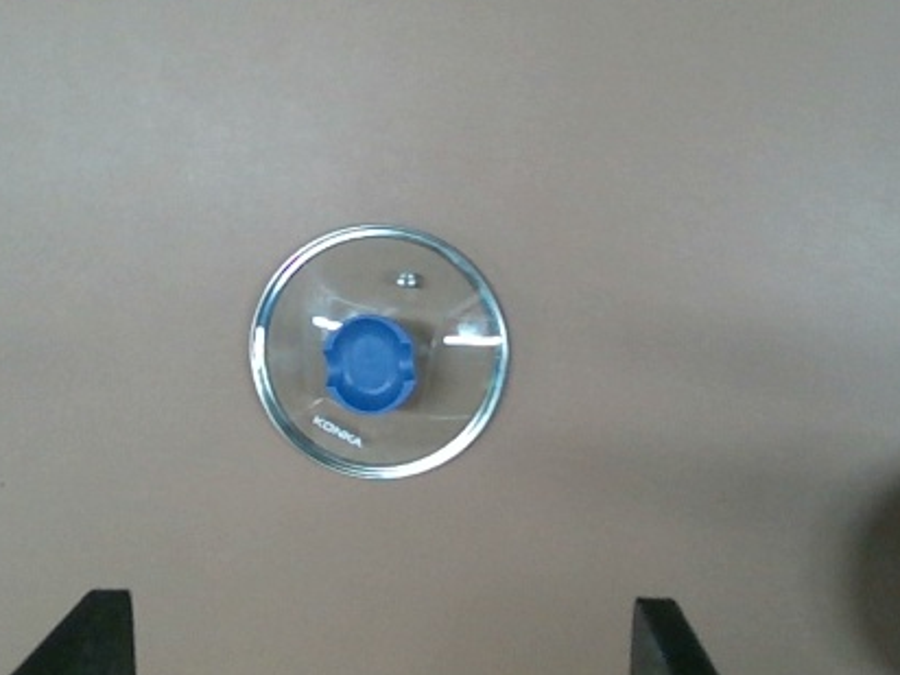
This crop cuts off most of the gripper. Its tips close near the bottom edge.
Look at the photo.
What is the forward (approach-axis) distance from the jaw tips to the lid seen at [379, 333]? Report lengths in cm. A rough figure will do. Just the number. 36
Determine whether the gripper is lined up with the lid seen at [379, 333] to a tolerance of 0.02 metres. No.
